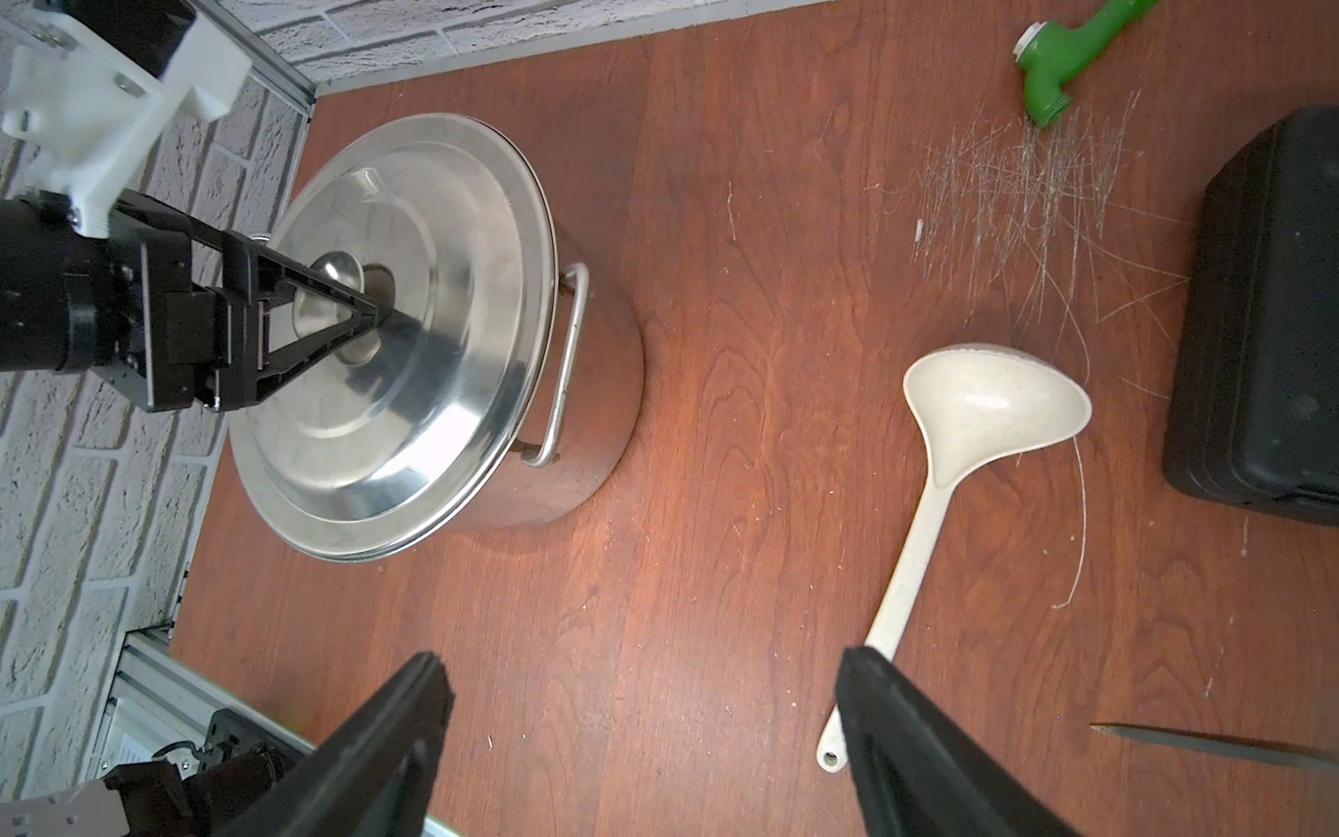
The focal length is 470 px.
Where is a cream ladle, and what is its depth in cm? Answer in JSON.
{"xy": [992, 402], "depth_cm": 28.0}
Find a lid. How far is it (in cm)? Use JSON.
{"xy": [374, 446], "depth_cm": 26.2}
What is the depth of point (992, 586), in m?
0.30
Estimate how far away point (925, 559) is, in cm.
30.4
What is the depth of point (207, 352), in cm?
23.4
